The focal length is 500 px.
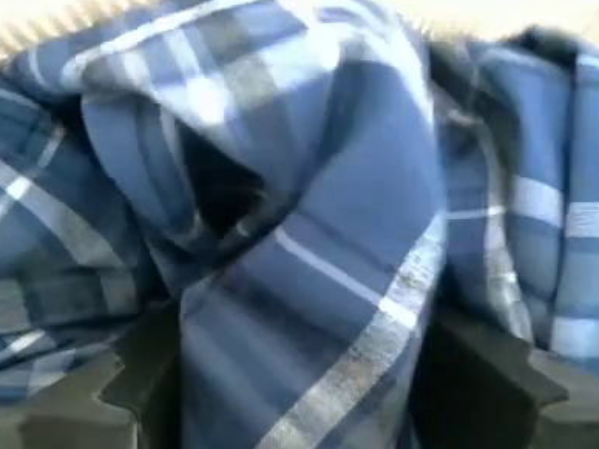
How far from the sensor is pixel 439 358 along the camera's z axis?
90mm

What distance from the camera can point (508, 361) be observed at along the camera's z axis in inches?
2.87

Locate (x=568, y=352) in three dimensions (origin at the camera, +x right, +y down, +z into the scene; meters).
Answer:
(0.042, 0.020, 0.083)

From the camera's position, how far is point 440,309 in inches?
3.63

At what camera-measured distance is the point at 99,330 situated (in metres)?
0.107

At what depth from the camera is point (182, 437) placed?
3.29 inches

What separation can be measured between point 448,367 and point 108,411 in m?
0.056

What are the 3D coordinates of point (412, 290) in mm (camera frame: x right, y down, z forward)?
(16, 10, 75)

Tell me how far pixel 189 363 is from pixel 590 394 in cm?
5.5

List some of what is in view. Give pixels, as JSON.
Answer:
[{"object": "blue plaid garment", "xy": [264, 221]}]

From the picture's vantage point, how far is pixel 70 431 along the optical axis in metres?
0.047

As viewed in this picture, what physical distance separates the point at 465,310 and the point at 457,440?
0.022 metres

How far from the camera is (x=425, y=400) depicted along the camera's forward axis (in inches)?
3.78

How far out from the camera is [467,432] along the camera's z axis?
0.082 m

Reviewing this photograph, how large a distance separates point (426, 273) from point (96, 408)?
0.048 meters
